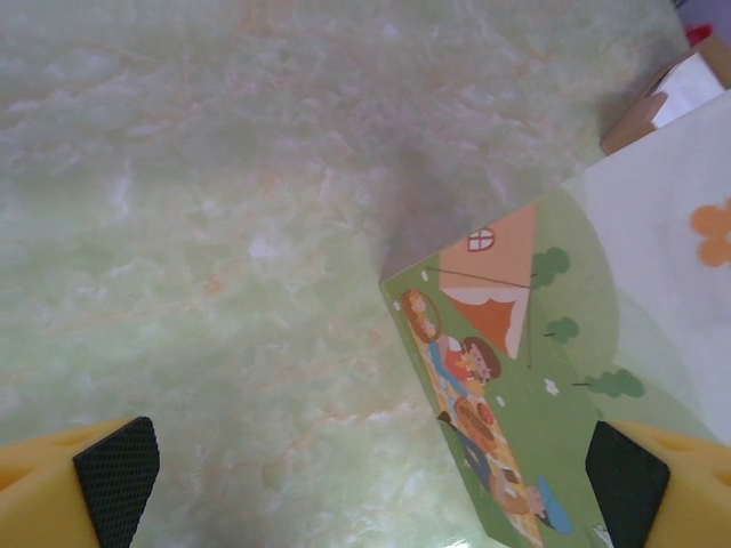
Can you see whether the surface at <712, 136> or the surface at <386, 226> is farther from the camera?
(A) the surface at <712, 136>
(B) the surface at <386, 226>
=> (B)
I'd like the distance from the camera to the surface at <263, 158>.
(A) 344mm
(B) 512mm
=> (A)
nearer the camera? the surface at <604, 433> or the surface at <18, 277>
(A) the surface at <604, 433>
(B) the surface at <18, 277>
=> (A)
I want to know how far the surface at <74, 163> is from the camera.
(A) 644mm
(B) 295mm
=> (B)
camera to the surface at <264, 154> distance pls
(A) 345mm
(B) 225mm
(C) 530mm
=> (A)
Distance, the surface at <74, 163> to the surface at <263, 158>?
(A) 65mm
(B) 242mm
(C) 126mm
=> (C)
